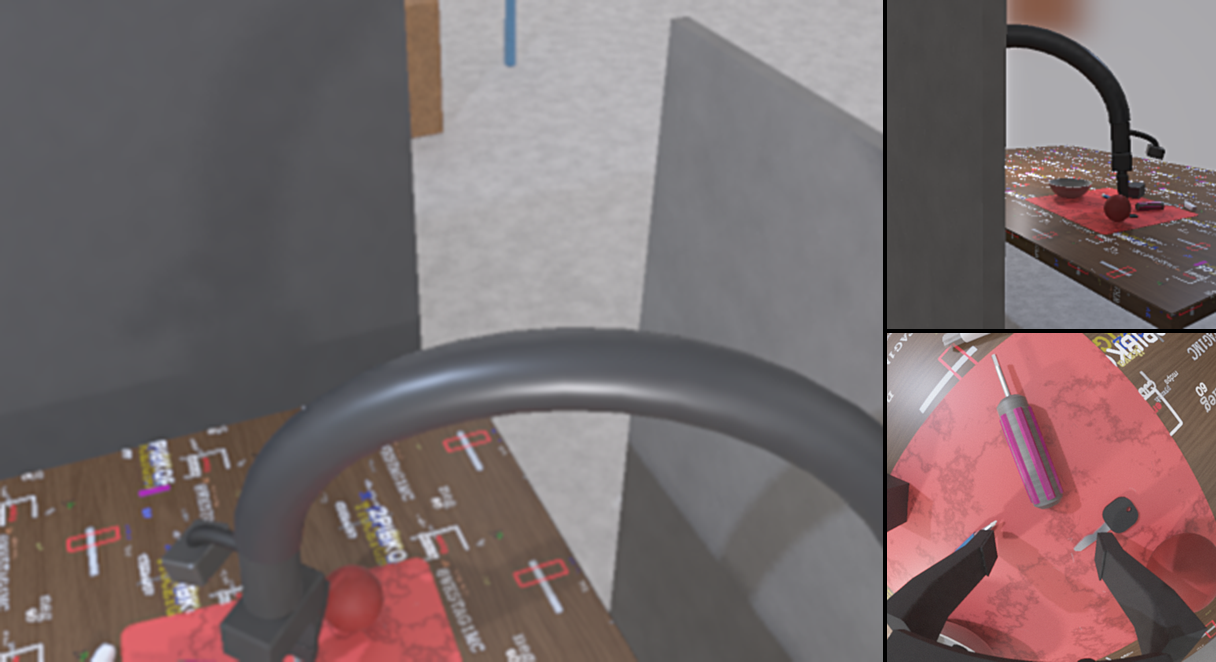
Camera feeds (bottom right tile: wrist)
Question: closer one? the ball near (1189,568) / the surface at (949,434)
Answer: The ball near (1189,568) is in front.

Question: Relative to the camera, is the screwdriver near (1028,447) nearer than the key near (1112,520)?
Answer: Yes

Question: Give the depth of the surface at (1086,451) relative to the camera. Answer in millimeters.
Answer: The depth is 120 mm.

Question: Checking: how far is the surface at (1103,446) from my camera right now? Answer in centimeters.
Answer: Somewhere near 11.9 cm.

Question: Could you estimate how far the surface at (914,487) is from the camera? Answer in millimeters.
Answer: Approximately 132 mm.

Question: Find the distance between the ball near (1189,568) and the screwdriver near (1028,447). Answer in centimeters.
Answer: Roughly 11.0 cm in a straight line.

